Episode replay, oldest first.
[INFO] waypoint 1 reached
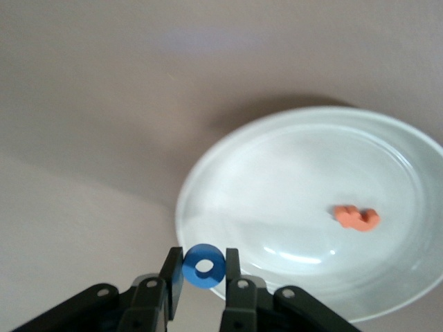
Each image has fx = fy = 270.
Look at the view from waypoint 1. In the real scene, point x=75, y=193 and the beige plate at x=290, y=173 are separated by 7.3 in, point to point.
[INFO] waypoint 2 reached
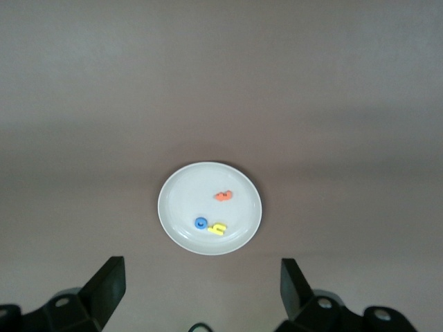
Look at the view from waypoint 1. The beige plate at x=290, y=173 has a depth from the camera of 7.7 in.
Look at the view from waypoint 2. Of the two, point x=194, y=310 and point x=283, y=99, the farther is point x=194, y=310.
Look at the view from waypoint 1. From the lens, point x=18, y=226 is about 10.5 in away.
